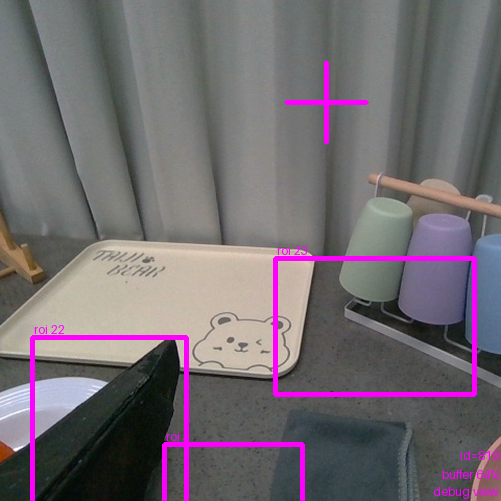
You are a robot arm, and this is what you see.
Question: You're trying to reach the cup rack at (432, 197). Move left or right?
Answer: Right.

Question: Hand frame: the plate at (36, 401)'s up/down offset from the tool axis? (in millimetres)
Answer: 258mm down.

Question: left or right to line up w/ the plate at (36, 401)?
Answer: Left.

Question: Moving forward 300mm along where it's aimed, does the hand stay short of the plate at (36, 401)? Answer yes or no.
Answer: No.

